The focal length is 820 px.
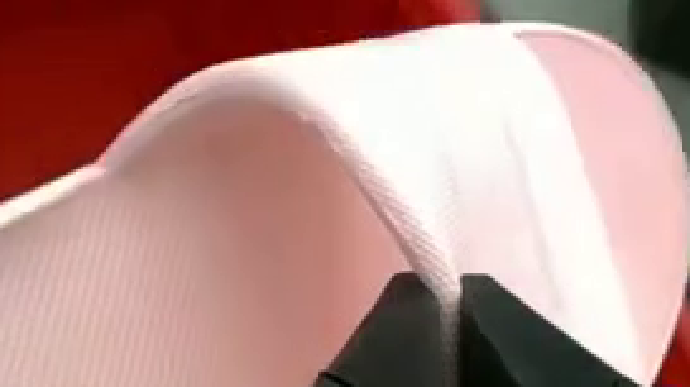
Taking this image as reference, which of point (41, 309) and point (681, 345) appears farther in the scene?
point (681, 345)

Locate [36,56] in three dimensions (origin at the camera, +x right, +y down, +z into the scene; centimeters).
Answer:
(-16.3, -7.2, 43.3)

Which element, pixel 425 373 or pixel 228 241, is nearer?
pixel 425 373

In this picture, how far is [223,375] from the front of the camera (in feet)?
0.478

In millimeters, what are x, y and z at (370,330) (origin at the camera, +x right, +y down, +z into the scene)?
(3, 14, 86)

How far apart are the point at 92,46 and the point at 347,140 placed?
372 millimetres

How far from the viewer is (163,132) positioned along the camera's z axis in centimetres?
13.7

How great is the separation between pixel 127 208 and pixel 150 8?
34.2 cm

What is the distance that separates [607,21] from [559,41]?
2055mm

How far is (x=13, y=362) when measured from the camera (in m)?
0.137

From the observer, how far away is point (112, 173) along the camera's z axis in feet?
0.460

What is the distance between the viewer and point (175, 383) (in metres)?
0.145

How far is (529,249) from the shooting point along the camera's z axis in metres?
0.127

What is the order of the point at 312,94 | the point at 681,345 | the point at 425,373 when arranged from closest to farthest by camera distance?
the point at 425,373
the point at 312,94
the point at 681,345

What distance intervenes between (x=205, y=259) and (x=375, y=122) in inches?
1.93

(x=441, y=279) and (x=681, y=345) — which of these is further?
(x=681, y=345)

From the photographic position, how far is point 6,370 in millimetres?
136

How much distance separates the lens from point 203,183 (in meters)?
0.141

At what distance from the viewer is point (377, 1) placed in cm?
35.6

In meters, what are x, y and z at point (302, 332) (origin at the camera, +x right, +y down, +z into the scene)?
(-0.007, 0.024, 0.141)

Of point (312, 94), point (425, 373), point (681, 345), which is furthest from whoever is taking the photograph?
point (681, 345)

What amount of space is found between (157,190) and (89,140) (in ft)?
0.975
